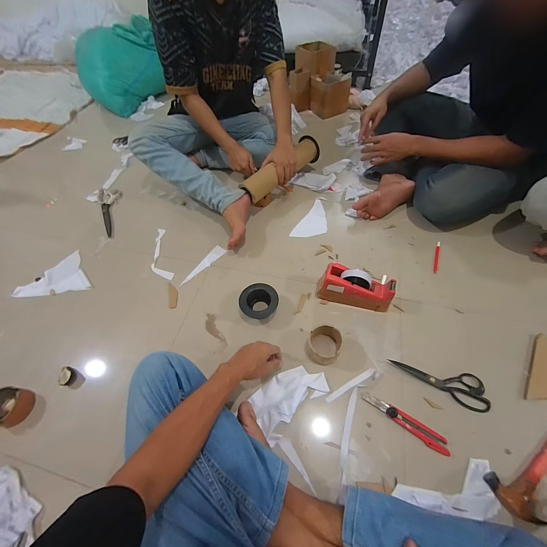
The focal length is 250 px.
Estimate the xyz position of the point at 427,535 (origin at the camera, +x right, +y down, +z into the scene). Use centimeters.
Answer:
(24.7, 42.1, 40.8)

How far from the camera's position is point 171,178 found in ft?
2.973

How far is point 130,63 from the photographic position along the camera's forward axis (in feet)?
5.170

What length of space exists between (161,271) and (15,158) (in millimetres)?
1305

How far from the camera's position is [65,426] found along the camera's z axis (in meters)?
0.633

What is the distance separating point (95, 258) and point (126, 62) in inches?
56.83

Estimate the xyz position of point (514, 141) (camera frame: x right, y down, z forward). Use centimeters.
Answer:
(71.1, -38.9, 75.1)

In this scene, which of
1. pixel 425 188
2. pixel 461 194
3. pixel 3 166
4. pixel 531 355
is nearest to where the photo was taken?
pixel 531 355

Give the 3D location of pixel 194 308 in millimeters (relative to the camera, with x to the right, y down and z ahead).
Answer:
(-240, 105, 768)

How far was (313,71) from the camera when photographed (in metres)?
1.340

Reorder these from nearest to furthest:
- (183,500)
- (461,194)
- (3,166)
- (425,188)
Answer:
(183,500) < (461,194) < (425,188) < (3,166)

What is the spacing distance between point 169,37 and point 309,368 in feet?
3.685

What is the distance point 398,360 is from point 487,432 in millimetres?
218

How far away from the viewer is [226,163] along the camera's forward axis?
1.115 meters

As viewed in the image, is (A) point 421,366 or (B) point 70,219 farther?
(B) point 70,219

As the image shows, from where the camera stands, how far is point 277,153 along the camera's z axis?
0.945m

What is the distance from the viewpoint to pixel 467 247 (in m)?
0.849

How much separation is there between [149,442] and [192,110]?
3.575 ft

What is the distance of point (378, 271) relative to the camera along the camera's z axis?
800mm

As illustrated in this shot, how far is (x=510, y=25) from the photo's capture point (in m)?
0.722

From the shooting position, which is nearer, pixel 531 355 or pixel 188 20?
pixel 531 355

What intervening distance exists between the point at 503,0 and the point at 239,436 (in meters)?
1.347

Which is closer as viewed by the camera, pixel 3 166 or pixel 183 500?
pixel 183 500
